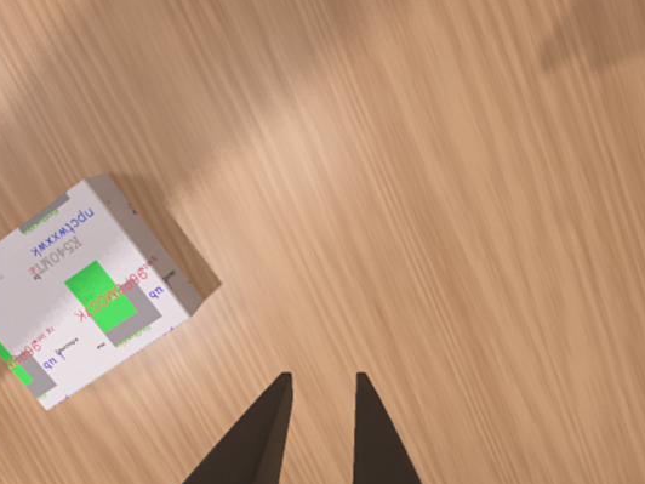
line length the spot at pixel (583, 328) to the box at (74, 291) - 256 millimeters.
depth at the box at (74, 291) - 257 millimeters.
true distance the spot at pixel (247, 205) to the spot at pixel (496, 307) - 137 millimeters.
depth at the spot at pixel (186, 149) - 258 millimeters.
true distance the spot at pixel (186, 149) to the spot at pixel (129, 55) - 51 millimeters.
lens-to-spot at pixel (583, 328) distance - 266 millimeters.
